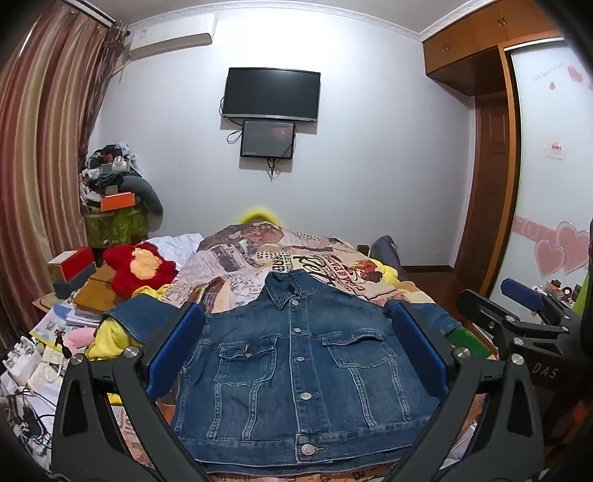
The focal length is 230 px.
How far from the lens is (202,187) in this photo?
1735 millimetres

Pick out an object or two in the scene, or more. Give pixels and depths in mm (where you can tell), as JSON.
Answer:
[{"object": "newspaper-print cover", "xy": [237, 260], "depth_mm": 895}, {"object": "dark blue denim jacket", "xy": [297, 371], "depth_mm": 339}, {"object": "red plush toy", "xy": [137, 267], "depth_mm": 641}, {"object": "wardrobe", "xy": [493, 185]}]

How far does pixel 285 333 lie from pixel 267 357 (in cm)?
8.2

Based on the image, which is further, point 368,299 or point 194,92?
point 194,92

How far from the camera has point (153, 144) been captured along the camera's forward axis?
5.108 ft

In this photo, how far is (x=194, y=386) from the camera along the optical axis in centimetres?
32.4

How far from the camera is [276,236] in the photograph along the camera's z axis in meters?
1.05

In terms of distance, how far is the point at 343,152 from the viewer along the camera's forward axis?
5.758 feet

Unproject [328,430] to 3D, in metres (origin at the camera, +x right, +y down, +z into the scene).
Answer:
(0.040, 0.248, 0.214)

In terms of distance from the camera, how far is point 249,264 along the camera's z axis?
89.0 cm

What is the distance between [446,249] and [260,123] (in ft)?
7.48

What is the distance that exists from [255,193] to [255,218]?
0.20 meters

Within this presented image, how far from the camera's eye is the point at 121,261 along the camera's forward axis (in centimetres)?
62.0

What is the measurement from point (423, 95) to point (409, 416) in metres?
2.40

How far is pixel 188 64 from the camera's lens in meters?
1.36

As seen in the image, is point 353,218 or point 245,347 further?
point 353,218

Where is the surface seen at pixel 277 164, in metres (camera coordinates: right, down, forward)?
(-0.152, -0.590, 1.742)

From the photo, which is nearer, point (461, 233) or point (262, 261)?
point (262, 261)
